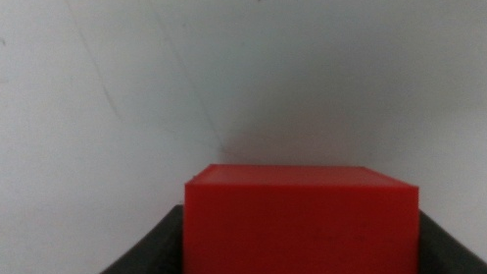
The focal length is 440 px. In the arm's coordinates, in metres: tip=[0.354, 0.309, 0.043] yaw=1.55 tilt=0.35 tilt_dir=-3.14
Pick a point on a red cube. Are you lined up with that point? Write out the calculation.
Red cube: at (298, 236)
Spot straight below the gripper: (291, 244)
Offset right in the picture ~ 0.001 m
Offset up in the picture ~ 0.006 m
Picture right, in the arm's axes = (cos(yaw), sin(yaw)) = (cos(1.55), sin(1.55)) = (0.021, 1.000)
Picture up, in the arm's axes = (-sin(yaw), cos(yaw)) = (-1.000, 0.021)
Move = offset right * picture right + offset up * picture up = 0.001 * (0.021, 1.000) + 0.006 * (-1.000, 0.021) = (-0.006, 0.001) m
New position = tip + move = (0.354, 0.309) + (-0.006, 0.001) = (0.348, 0.310) m
Length of the move = sqrt((-0.006)**2 + 0.001**2) = 0.006 m
Lined up (within 0.02 m)? 0.006 < 0.02, so yes
